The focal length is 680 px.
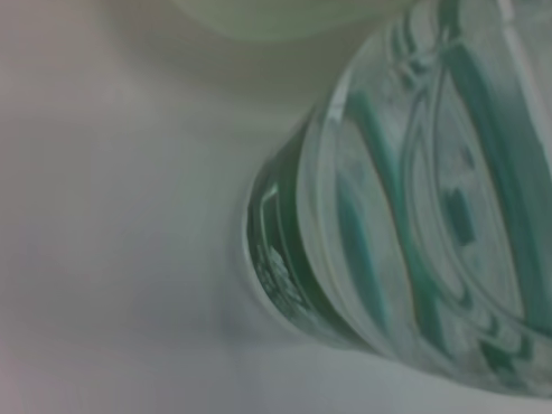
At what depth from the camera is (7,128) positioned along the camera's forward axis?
0.597 ft

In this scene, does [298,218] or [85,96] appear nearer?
[298,218]

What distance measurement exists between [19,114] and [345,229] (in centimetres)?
12.2

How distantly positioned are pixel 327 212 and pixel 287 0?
0.394ft

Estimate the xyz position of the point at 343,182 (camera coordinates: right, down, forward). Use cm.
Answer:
(0.9, -0.3, 9.1)

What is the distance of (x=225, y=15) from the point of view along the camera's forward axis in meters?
0.20

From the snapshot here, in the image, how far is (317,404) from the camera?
0.19 metres

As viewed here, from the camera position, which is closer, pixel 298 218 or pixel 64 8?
pixel 298 218

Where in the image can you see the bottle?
(451,216)

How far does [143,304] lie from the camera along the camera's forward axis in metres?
0.18

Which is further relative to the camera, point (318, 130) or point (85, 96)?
point (85, 96)

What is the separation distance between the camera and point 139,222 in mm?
185

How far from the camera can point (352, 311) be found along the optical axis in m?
0.10

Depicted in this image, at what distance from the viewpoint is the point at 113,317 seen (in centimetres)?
18.0

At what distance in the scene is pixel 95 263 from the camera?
181 mm

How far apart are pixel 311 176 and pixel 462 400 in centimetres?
12.1

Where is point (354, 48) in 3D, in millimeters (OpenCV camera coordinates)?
(23, -46, 202)

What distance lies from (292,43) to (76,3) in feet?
0.20
